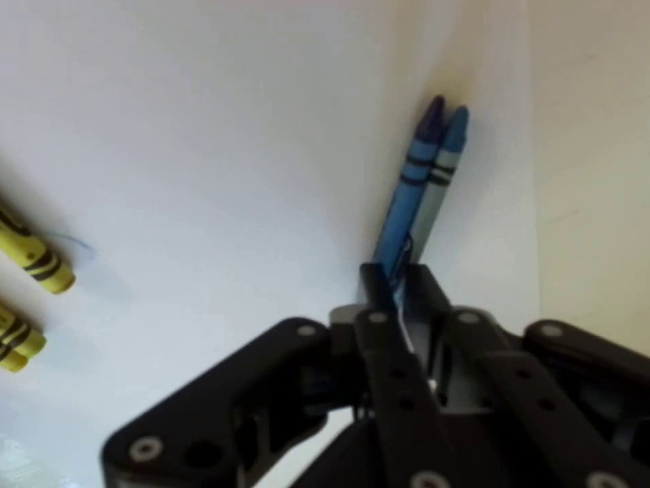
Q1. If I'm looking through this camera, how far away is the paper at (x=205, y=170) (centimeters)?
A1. Roughly 14.2cm.

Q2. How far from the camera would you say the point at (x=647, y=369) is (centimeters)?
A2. It's roughly 10.9cm from the lens.

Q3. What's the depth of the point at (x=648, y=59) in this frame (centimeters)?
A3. 15.4cm from the camera.

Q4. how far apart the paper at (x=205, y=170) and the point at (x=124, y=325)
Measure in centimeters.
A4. Estimated: 6.6cm.

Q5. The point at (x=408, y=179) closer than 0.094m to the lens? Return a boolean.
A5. false

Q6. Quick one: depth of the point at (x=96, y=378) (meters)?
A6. 0.180m from the camera.

